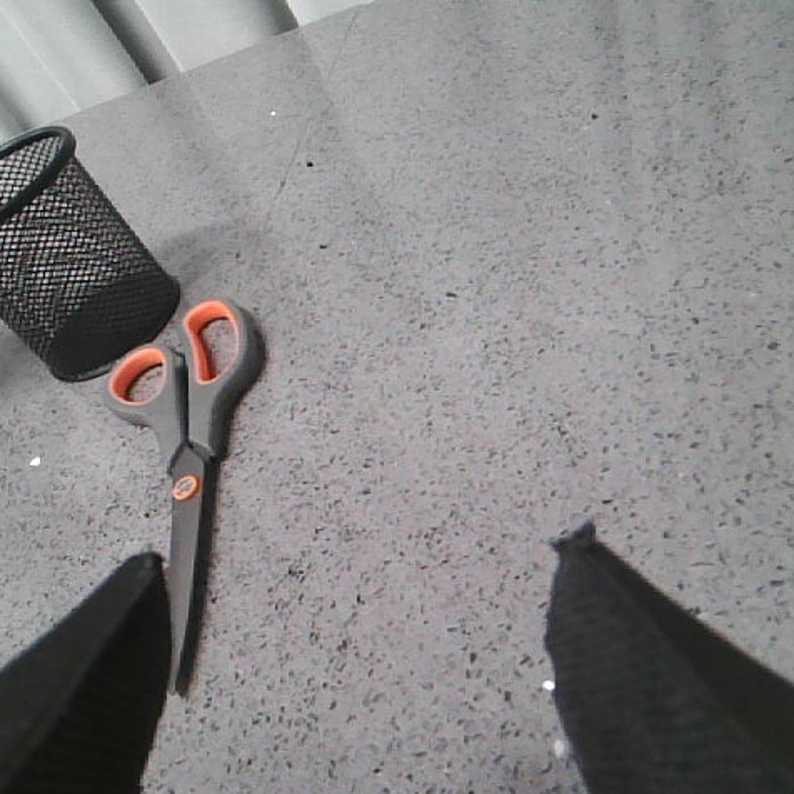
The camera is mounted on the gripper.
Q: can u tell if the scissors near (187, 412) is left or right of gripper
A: Should be left.
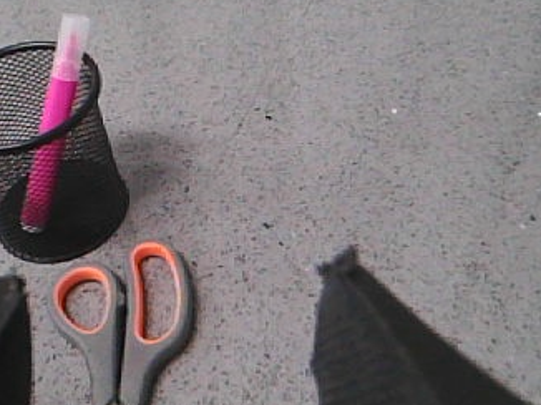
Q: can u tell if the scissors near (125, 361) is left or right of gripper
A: Should be left.
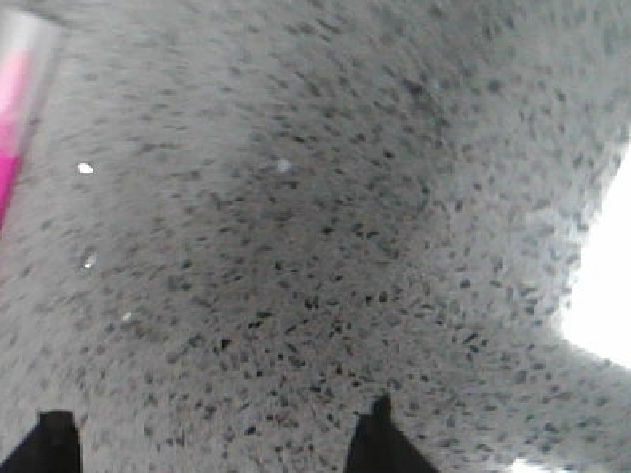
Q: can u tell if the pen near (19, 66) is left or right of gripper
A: Should be left.
